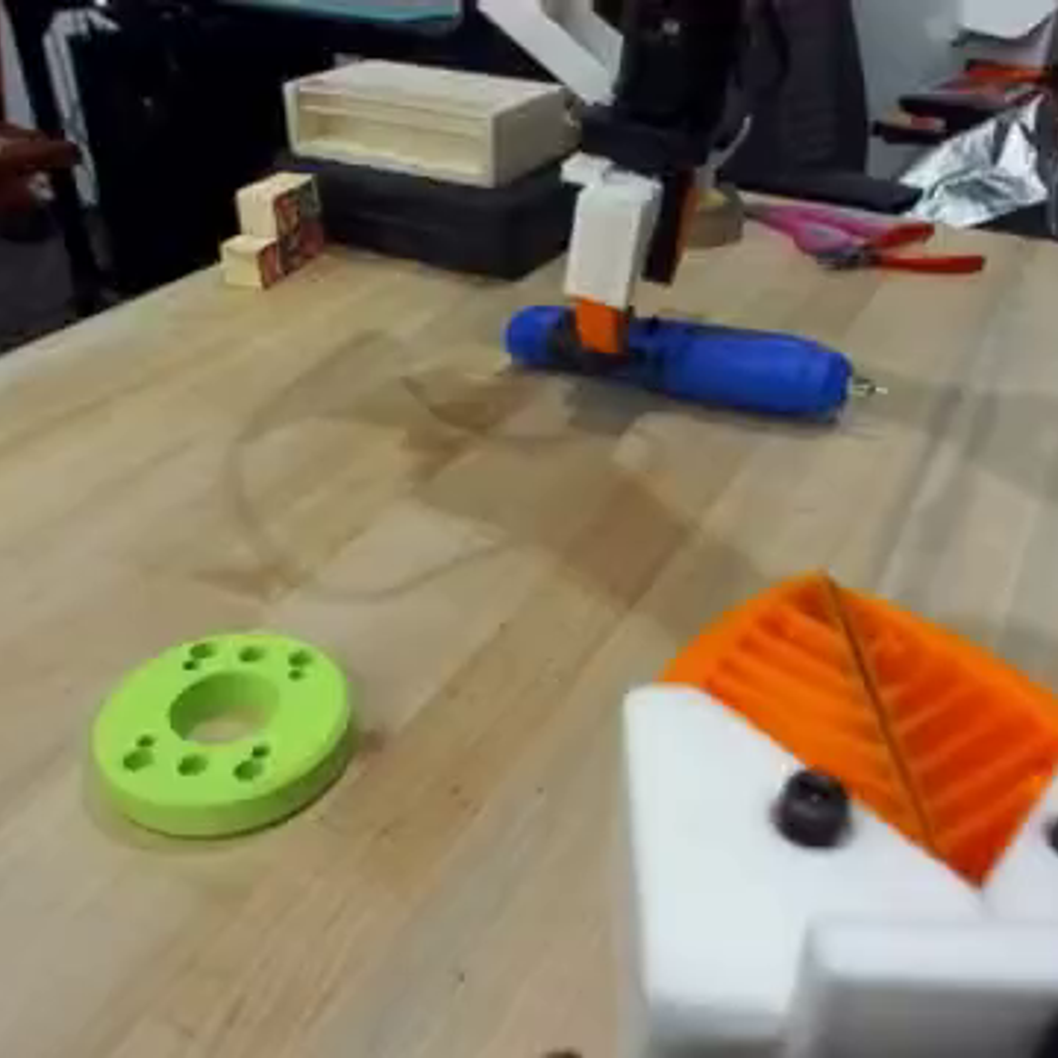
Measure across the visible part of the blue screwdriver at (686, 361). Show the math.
Actual size ≈ 22.9 cm
Edge pixels: (506, 336), (878, 389)
Size in the image = √((878 − 506)² + (389 − 336)²) = 376 px
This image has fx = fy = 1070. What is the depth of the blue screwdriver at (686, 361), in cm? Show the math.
Distance from the camera = focal length × actual size / size in the image = 1070 × 22.9 / 376 = 65.2 cm
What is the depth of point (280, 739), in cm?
36.9
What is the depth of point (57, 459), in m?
0.56
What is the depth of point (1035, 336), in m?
0.73
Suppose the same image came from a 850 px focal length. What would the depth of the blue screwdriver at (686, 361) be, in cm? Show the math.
Distance from the camera = focal length × actual size / size in the image = 850 × 22.9 / 376 = 51.8 cm
